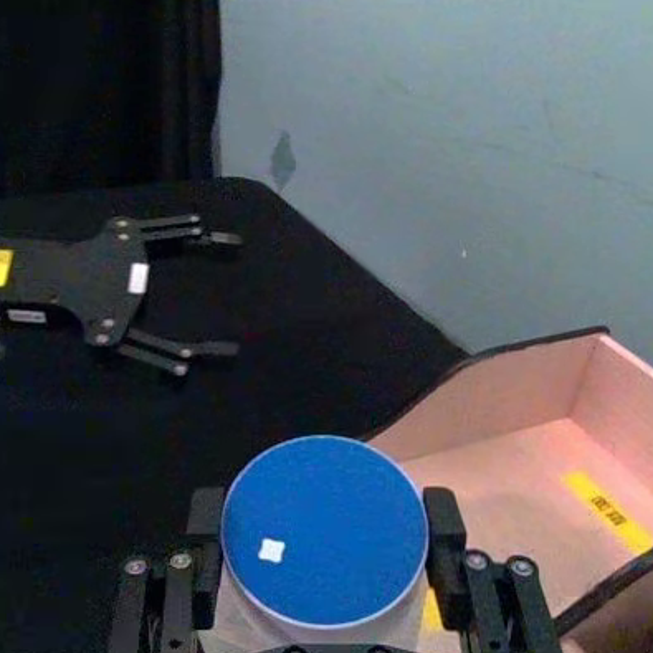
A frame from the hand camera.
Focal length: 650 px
**How broad is the lid at (324, 529)?
1) 46 millimeters
2) 33 millimeters
3) 65 millimeters**
1

